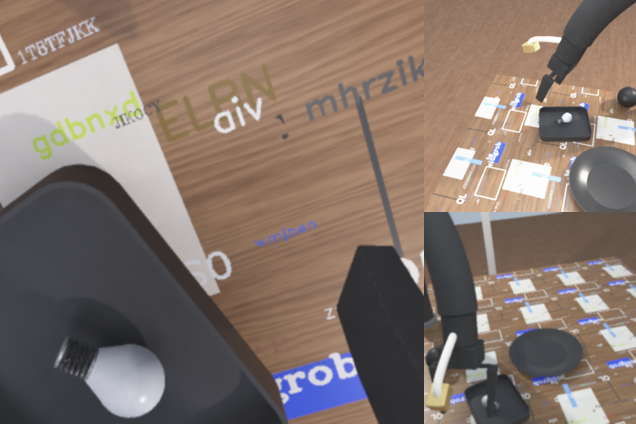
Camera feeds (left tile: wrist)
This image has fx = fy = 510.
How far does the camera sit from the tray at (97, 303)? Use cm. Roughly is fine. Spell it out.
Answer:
twenty-one centimetres
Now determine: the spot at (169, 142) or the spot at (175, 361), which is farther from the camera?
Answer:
the spot at (175, 361)
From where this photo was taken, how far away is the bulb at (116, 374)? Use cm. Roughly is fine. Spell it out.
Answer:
twenty centimetres
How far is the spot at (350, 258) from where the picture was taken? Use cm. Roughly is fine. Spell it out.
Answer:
twenty-one centimetres
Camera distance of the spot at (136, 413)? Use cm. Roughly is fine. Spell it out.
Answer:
twenty centimetres
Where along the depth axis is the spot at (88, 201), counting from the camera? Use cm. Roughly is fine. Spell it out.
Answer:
twenty centimetres
